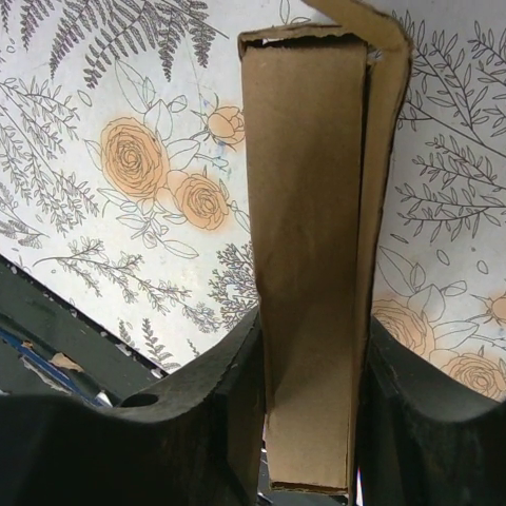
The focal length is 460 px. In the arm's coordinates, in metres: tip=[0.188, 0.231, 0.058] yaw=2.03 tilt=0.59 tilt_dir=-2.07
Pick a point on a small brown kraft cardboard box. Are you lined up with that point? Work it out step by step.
Small brown kraft cardboard box: at (325, 73)
Where the gripper would land: (357, 253)
Gap right in the picture ≈ 0.016 m (measured parallel to the ground, though from here the point appears left of the landing spot)
Gap up in the picture ≈ 0.073 m
Picture right, in the arm's axes = (cos(yaw), sin(yaw)) = (cos(2.03), sin(2.03)) = (-0.443, 0.896)
Picture up, in the arm's axes = (-sin(yaw), cos(yaw)) = (-0.896, -0.443)
Move = gap right × picture right + gap up × picture up = 0.016 × (-0.443, 0.896) + 0.073 × (-0.896, -0.443) = (-0.072, -0.018) m
Goal = tip + move = (0.188, 0.231) + (-0.072, -0.018) = (0.116, 0.213) m
Length of the move = √((-0.072)² + (-0.018)²) = 0.074 m
Lined up (within 0.02 m)? 0.074 ≥ 0.02, so no
